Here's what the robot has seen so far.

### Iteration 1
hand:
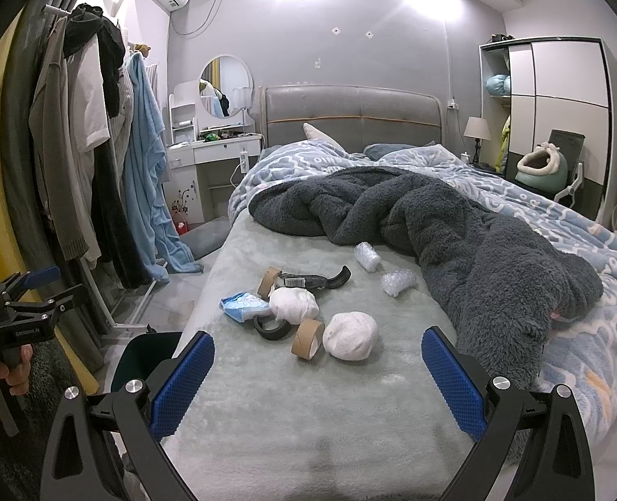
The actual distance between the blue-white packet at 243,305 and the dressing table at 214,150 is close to 159 cm.
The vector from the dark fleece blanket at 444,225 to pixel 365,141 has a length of 164 cm.

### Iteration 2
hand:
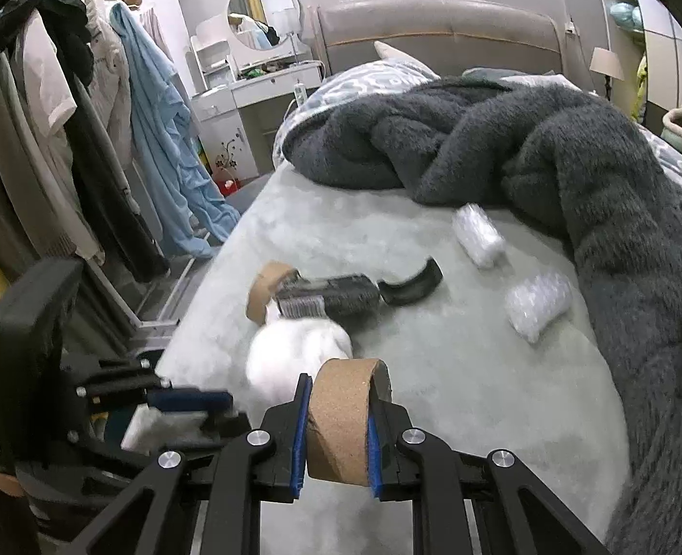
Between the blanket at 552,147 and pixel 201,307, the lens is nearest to the blanket at 552,147.
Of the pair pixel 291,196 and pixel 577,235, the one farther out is pixel 291,196.
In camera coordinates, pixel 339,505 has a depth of 13 cm.
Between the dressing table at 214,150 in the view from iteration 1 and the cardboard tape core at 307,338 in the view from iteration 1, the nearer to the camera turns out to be the cardboard tape core.
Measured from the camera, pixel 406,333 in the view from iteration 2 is 21 cm away.
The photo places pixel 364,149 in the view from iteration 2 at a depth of 38 cm.
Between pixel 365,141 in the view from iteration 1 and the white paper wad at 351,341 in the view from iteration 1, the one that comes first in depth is the white paper wad at 351,341 in the view from iteration 1.
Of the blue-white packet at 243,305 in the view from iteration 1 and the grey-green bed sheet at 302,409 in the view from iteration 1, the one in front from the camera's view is the grey-green bed sheet.
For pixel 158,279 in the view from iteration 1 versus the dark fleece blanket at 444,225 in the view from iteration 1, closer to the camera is the dark fleece blanket at 444,225 in the view from iteration 1.
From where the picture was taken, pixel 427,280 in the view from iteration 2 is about 23 cm away.
